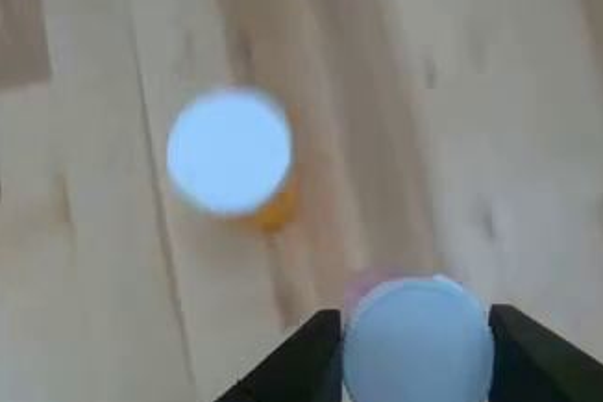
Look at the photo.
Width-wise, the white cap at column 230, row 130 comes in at 45 millimeters.
